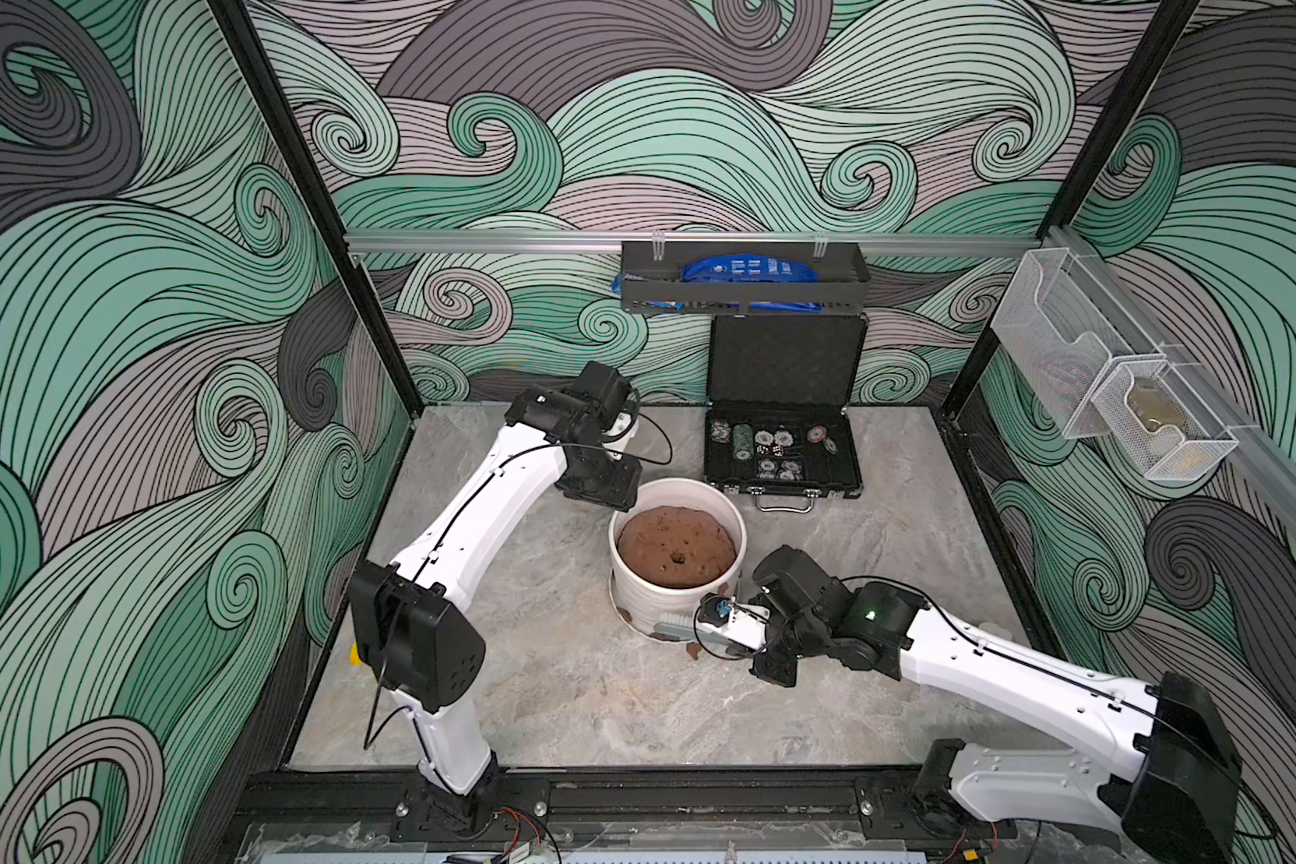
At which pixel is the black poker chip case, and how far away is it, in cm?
(781, 387), 116.5 cm
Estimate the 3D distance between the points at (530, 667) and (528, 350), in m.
0.63
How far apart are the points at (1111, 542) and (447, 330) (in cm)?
120.0
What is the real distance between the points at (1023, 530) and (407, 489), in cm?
116.4
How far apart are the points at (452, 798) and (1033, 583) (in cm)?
99.3
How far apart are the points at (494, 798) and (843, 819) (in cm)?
45.0
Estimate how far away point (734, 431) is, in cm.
114.8
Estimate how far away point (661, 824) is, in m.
0.74
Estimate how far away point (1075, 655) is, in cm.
91.5
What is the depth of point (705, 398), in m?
1.19
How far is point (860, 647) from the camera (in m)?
0.54
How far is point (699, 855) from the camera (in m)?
0.72
